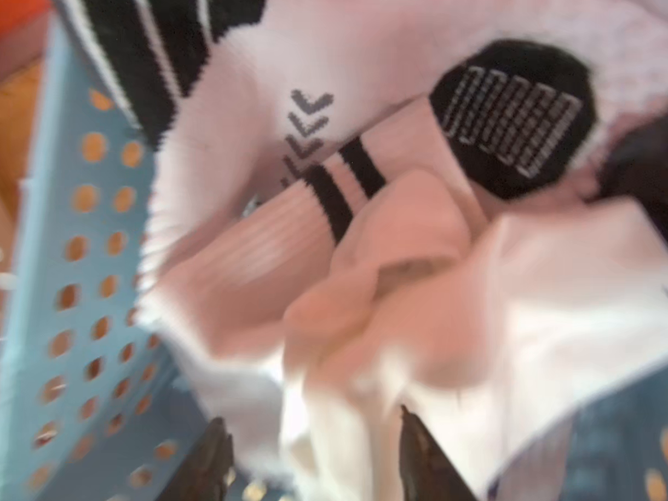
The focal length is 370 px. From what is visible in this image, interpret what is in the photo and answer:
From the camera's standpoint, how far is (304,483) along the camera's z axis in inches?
4.27

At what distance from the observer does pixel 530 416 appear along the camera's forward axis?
0.117 m

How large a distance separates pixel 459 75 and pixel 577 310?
70mm

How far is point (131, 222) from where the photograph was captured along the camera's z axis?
13.0cm

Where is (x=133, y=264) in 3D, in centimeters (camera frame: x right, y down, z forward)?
(-7.7, 0.5, 13.8)

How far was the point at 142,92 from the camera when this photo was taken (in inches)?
3.48

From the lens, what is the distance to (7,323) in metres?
0.103

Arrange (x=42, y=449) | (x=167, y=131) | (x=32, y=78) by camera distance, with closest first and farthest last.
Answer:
(x=167, y=131)
(x=42, y=449)
(x=32, y=78)

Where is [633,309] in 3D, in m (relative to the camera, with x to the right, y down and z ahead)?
(0.079, 0.014, 0.102)

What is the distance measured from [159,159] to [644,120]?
5.16 inches

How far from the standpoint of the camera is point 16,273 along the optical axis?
3.94 inches

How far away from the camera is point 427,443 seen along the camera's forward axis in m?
0.086

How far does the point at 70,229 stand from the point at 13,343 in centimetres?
3.4

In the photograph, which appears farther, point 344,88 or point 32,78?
point 32,78

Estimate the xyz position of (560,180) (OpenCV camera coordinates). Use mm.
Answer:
(65, -19, 108)

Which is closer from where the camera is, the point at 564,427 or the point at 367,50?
the point at 367,50

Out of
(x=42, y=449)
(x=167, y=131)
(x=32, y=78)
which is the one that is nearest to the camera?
(x=167, y=131)

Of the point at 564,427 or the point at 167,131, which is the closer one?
the point at 167,131

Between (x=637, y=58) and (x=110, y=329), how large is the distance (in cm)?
18.4

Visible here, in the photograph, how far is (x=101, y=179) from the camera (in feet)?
0.372

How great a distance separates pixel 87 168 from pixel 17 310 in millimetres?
42

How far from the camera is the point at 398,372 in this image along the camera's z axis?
9.5 centimetres

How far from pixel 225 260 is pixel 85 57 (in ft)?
0.199
